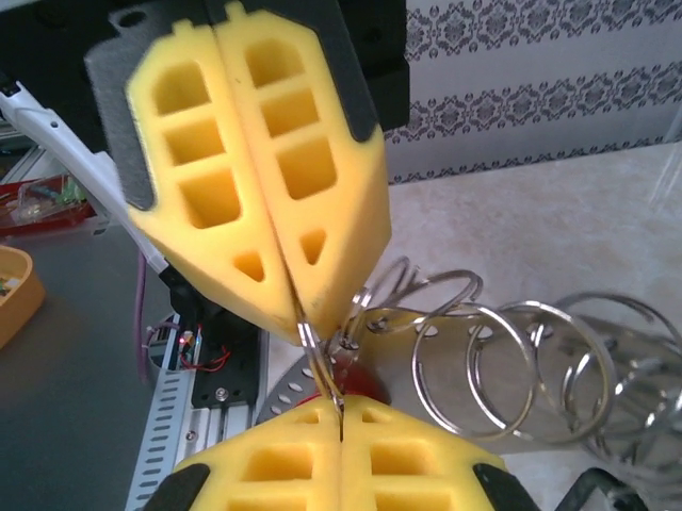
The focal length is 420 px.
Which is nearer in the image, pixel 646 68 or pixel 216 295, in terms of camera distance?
pixel 216 295

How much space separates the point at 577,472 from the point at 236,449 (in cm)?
39.9

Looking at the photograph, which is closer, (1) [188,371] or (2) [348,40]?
(2) [348,40]

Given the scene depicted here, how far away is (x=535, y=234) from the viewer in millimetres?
569

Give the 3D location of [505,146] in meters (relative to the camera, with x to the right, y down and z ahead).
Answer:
(0.289, -0.200, 0.733)

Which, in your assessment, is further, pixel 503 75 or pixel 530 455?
pixel 503 75

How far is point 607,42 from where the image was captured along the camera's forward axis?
2.042 feet

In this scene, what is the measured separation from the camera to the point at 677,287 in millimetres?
479

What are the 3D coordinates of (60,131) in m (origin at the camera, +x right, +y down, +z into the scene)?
(-0.242, -0.111, 0.357)

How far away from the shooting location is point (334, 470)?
2.45 inches

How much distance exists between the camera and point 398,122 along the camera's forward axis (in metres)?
0.15

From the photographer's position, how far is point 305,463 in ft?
0.23

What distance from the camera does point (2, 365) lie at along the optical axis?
1.707 ft

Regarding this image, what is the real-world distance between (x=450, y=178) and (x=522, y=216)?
0.14 m

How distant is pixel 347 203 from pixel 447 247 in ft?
1.70

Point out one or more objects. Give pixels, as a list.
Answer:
- red tag [368, 385]
- orange bowl [13, 290]
- keyring [319, 364]

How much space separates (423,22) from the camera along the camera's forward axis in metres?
0.58

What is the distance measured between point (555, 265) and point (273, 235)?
532mm
